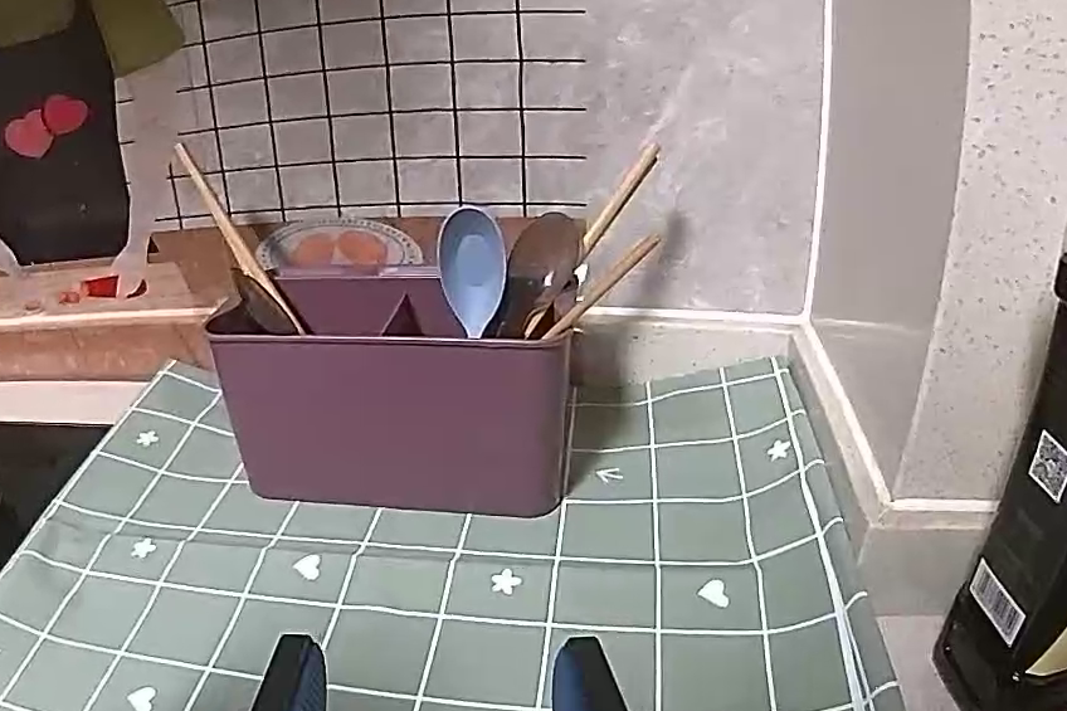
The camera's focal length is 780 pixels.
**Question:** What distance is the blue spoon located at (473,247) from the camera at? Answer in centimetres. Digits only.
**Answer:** 37.7

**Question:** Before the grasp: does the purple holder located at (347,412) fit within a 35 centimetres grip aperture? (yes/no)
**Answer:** yes

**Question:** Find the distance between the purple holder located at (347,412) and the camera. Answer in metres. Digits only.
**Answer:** 0.394

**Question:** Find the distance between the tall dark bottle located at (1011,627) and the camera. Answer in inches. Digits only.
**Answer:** 9.3

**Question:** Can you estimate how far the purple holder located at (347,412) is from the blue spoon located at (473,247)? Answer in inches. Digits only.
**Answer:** 4.1

